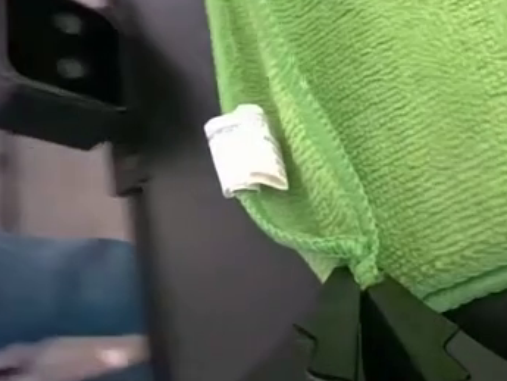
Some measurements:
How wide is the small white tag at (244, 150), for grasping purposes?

1.7 cm

